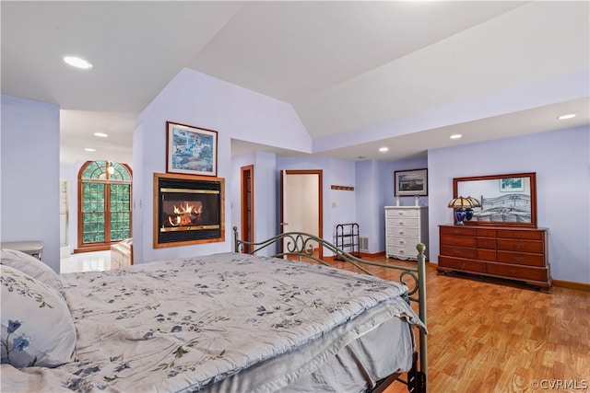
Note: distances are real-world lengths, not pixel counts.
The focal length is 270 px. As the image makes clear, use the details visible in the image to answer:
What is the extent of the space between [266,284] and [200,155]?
8.35 ft

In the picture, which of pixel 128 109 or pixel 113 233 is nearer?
pixel 128 109

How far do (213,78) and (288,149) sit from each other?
5.88ft

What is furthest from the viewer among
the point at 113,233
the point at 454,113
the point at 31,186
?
the point at 113,233

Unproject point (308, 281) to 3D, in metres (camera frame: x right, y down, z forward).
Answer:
(0.08, 0.53, 1.72)

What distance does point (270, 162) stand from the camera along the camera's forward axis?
5.52 m

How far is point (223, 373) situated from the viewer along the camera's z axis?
791 millimetres

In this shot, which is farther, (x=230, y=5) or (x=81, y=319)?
(x=230, y=5)

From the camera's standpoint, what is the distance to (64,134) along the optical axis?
395cm

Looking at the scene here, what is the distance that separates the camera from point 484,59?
9.79 ft

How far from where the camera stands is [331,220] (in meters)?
6.13

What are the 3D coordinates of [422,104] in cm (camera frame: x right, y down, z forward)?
(180, -130, 383)

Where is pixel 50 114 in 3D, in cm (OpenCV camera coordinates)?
(-260, -87, 289)

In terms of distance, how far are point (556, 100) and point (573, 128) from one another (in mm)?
1472

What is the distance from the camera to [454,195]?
492 cm

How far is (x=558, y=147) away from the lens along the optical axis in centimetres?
399

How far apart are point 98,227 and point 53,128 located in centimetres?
580

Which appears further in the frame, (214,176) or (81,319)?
(214,176)

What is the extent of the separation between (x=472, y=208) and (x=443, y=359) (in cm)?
331

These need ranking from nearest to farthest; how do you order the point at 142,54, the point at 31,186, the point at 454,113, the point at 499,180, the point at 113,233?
the point at 142,54 < the point at 31,186 < the point at 454,113 < the point at 499,180 < the point at 113,233

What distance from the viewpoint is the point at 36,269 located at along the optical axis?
4.59 feet

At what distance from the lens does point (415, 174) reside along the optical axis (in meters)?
6.29

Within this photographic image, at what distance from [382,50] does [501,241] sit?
3309 millimetres
